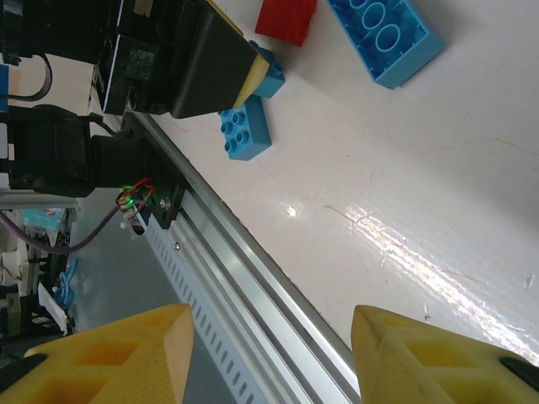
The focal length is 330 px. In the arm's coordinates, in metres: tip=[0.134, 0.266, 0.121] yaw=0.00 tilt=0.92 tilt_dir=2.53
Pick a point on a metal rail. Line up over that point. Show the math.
Metal rail: at (253, 279)
Going straight down, the gripper lands at: (430, 268)
Error right in the image ~ -0.144 m
Error up in the image ~ -0.031 m
Image right, in the arm's axes = (cos(yaw), sin(yaw)) = (cos(0.00), sin(0.00)) = (1.000, 0.000)
Image up, in the arm's axes = (-sin(yaw), cos(yaw)) = (0.000, 1.000)
Move = error right * image right + error up * image up = -0.144 * (1.000, 0.000) + (-0.031) * (0.000, 1.000) = (-0.144, -0.031) m
Target = tip + move = (0.134, 0.266) + (-0.144, -0.031) = (-0.010, 0.235) m
Distance to move = sqrt((-0.144)**2 + (-0.031)**2) = 0.147 m
Lined up already (within 0.02 m)? 0.147 >= 0.02, so no
